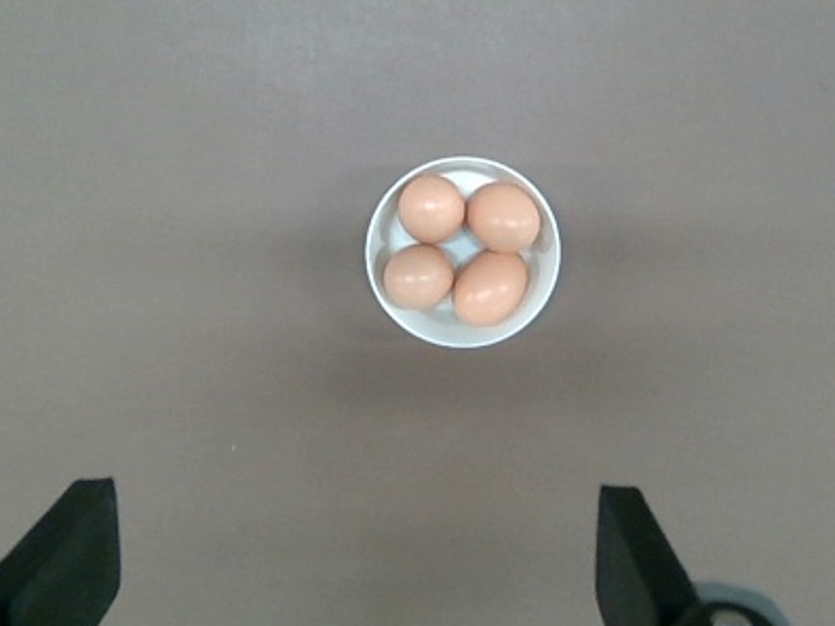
real distance the bowl at pixel (x=439, y=327) to the egg at pixel (x=490, y=285) - 4 centimeters
the egg at pixel (x=490, y=285) width - 4 centimeters
the bowl - width - 12 centimeters
the bowl camera depth - 52 centimeters
